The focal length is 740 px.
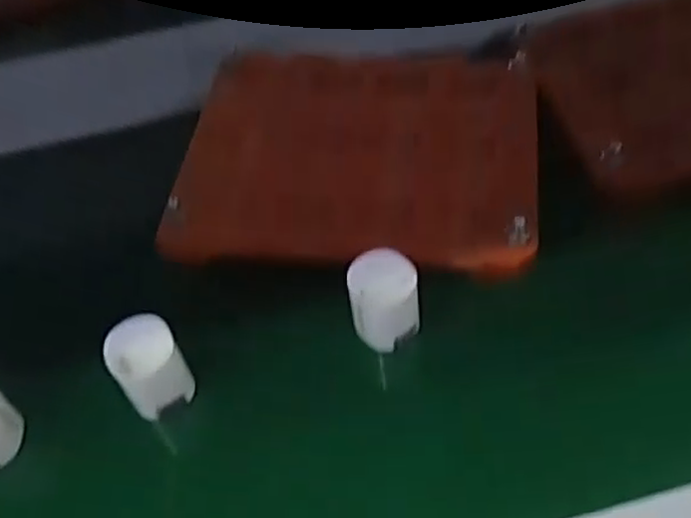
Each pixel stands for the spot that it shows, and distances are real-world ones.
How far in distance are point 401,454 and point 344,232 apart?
0.116 metres

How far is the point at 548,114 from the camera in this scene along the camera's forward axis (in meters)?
0.408

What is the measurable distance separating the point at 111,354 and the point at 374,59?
0.761 feet

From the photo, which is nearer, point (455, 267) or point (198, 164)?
point (455, 267)

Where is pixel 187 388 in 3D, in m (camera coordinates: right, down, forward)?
(-0.070, 0.057, 0.332)

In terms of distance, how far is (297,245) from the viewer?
14.91 inches

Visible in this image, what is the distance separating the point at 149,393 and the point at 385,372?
0.389 ft

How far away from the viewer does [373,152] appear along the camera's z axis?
1.339 feet

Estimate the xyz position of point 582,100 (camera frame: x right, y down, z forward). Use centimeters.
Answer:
(13.2, -8.9, 40.8)

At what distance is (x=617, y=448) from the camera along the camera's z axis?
0.365 m

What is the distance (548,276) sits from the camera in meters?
0.391

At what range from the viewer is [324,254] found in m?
0.378

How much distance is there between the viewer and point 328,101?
0.425 meters

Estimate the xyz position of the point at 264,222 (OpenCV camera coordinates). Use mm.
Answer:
(-41, -19, 383)

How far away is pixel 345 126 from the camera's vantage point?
16.44 inches

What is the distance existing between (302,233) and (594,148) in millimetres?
163

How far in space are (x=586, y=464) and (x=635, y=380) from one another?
0.049 m

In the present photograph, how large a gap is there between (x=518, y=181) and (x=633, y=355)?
10.6 centimetres

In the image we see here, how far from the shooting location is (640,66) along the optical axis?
1.357ft
